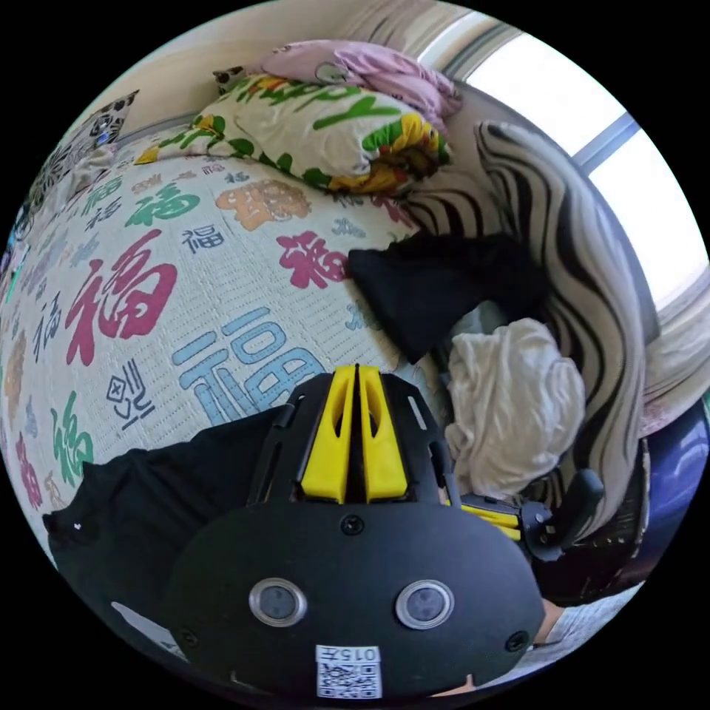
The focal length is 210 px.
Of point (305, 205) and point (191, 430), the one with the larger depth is point (305, 205).
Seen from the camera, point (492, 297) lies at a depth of 26.1 cm.
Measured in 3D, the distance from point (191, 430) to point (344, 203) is 49.5 cm.
